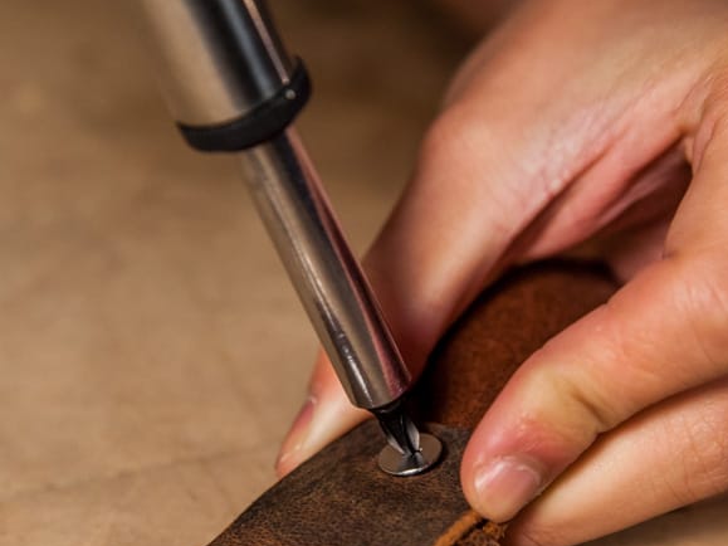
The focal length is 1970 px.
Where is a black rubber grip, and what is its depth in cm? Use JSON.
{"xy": [254, 118], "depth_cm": 26.6}
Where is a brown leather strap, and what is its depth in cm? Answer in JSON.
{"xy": [362, 535], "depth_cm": 29.5}
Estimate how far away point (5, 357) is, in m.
0.37
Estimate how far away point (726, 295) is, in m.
0.29
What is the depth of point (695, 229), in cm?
29.5
